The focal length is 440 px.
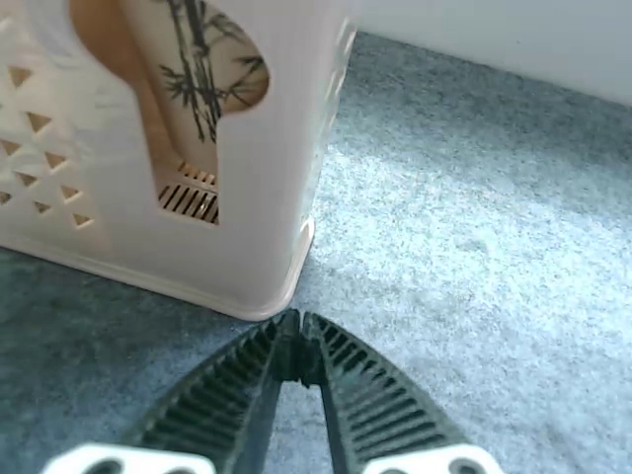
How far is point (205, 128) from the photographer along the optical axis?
0.126 m

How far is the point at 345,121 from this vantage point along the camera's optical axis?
29.4cm

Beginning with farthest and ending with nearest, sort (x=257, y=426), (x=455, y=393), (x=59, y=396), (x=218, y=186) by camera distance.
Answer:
(x=455, y=393), (x=59, y=396), (x=218, y=186), (x=257, y=426)

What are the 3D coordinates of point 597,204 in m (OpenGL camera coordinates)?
(0.173, 0.021, -0.285)

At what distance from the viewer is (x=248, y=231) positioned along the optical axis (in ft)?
0.490

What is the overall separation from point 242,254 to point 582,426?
159mm

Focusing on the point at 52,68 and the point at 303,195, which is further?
the point at 303,195

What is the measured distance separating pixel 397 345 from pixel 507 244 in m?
0.097

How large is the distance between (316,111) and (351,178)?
5.64 inches

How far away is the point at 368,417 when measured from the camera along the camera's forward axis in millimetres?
87

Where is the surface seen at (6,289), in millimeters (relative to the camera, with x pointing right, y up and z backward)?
(-130, -21, -181)

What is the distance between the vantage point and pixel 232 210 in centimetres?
14.2

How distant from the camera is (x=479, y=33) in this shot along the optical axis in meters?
0.366

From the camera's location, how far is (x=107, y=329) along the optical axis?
178 mm

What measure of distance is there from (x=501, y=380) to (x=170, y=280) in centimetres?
14.8

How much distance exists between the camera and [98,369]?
168mm

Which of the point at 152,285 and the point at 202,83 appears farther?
the point at 152,285

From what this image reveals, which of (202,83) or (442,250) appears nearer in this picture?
(202,83)

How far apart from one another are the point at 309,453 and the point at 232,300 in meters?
0.067

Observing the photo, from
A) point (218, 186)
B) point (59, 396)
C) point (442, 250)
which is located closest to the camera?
point (218, 186)

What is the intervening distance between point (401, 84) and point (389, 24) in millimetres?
76

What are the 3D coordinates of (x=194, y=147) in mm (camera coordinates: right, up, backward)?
(-40, 27, -135)

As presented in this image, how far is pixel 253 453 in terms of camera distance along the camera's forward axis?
0.284ft
